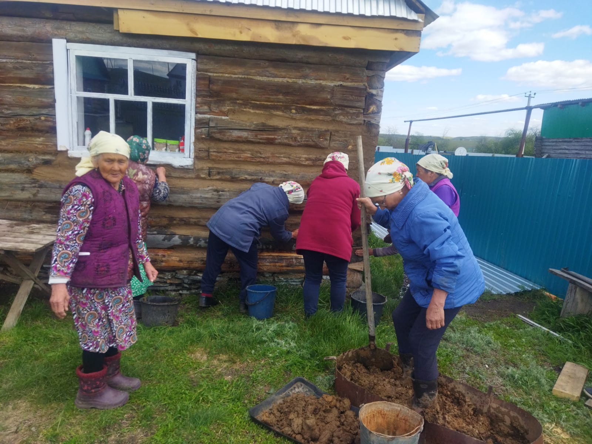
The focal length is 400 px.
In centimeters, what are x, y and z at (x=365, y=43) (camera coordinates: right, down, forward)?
(78, -199, 449)

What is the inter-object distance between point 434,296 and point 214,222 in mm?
2484

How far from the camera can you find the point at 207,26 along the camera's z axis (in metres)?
4.28

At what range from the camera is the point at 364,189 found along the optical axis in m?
2.93

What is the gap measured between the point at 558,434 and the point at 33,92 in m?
5.78

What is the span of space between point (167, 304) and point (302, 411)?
1925 mm

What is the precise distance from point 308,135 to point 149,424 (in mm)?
3377

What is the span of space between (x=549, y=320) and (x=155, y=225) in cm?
483

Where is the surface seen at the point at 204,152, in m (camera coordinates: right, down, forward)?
(-1.07, -0.80, 4.70)

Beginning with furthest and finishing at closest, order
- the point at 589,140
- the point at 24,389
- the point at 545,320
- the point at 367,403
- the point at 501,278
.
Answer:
the point at 589,140 → the point at 501,278 → the point at 545,320 → the point at 24,389 → the point at 367,403

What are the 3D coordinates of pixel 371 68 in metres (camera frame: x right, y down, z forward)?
(0.91, -1.84, 4.82)

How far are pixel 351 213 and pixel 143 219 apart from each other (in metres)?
2.18

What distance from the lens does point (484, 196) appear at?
25.3ft

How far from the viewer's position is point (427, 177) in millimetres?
4320

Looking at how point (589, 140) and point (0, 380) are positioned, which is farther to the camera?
point (589, 140)

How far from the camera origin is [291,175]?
4930mm

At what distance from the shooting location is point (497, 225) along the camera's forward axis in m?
7.25

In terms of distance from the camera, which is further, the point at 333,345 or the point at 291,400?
the point at 333,345

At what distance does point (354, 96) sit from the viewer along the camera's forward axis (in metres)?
4.80

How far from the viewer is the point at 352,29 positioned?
14.6ft

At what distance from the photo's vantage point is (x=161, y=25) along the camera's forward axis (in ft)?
13.9

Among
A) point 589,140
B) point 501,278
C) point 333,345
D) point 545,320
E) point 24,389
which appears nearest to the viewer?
point 24,389
